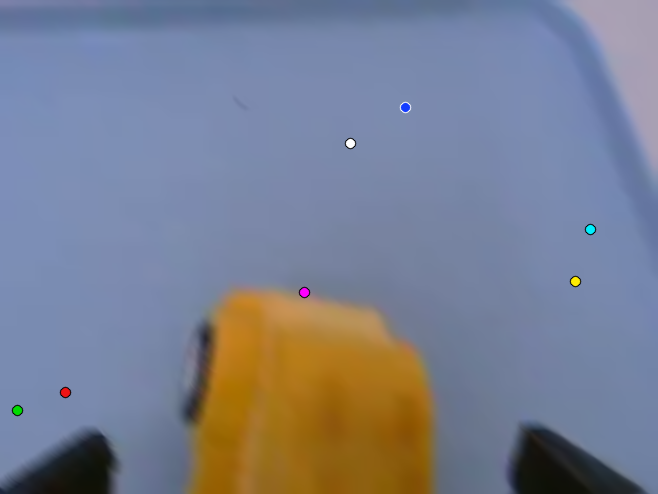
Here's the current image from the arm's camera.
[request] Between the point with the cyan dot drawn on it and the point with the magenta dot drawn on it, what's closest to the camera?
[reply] The point with the magenta dot drawn on it
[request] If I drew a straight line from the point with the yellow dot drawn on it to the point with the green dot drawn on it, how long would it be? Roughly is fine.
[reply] About 20 centimeters
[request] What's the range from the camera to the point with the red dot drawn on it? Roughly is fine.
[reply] About 15 centimeters
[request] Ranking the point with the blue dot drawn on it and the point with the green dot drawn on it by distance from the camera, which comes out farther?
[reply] The point with the blue dot drawn on it
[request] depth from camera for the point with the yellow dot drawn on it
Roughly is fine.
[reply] About 20 centimeters
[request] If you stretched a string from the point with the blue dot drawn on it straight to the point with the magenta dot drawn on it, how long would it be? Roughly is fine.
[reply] About 9 centimeters
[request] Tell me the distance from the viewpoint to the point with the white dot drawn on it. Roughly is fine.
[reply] About 21 centimeters
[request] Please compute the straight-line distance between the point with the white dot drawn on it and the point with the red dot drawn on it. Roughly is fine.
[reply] About 13 centimeters
